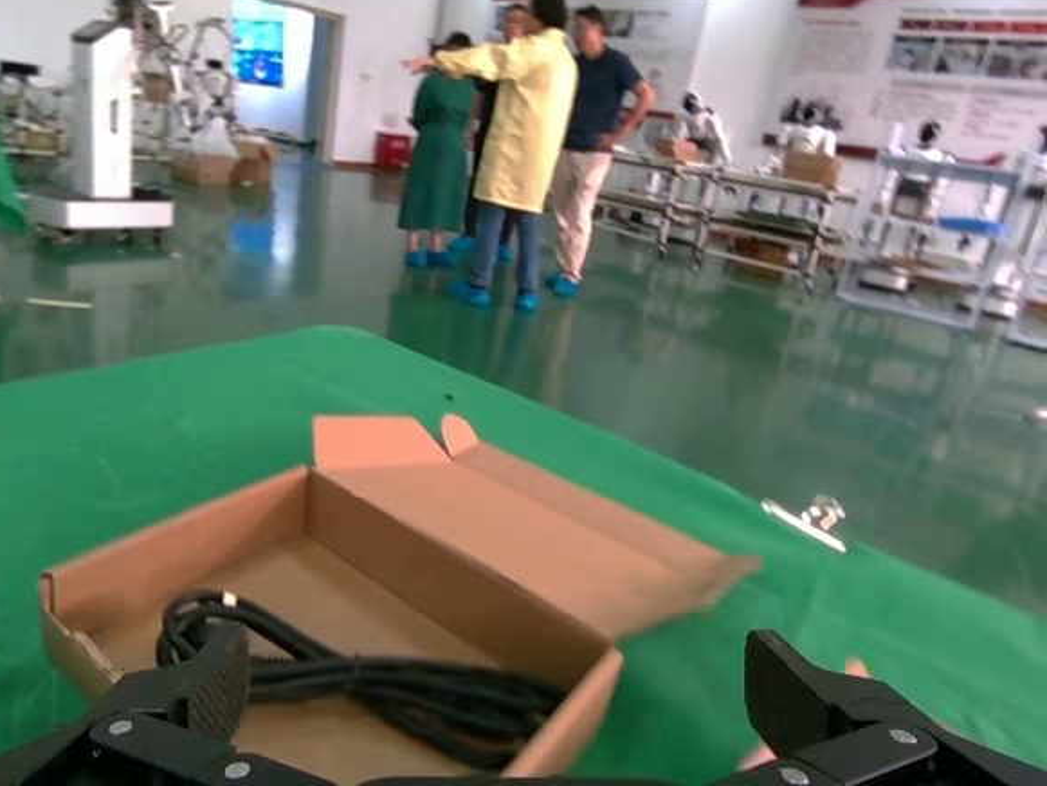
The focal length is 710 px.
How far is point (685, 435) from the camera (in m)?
2.402
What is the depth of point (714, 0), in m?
5.351
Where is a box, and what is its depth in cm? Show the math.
Location: (801, 164)
Edge pixels: (785, 163), (840, 173)
Size in pixels = sqrt((840 - 785)**2 + (173 - 163)**2) = 56 px
True size ~ 34.1 cm
Distance from the camera = focal length * true size / size in pixels = 710 * 34.1 / 56 = 432.3 cm
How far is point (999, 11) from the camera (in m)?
4.433
